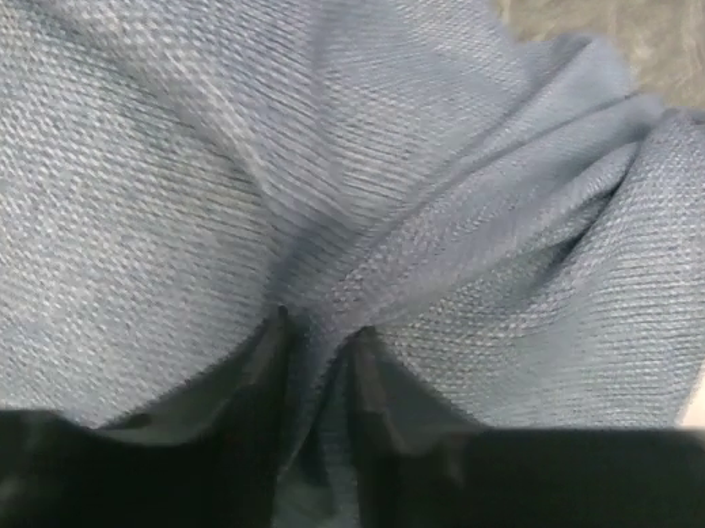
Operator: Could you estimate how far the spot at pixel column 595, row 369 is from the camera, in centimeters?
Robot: Roughly 17.4 centimeters from the viewpoint.
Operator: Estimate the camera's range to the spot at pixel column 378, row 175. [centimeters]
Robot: Roughly 15.4 centimeters.
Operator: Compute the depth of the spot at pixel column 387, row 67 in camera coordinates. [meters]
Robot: Depth: 0.170 meters.
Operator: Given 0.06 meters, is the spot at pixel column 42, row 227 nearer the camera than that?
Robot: no
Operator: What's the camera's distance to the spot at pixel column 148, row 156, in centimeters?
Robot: The camera is 13.3 centimeters from the spot at pixel column 148, row 156.
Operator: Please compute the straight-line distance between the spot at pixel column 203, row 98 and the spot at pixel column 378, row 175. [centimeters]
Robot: It comes to 5.3 centimeters.
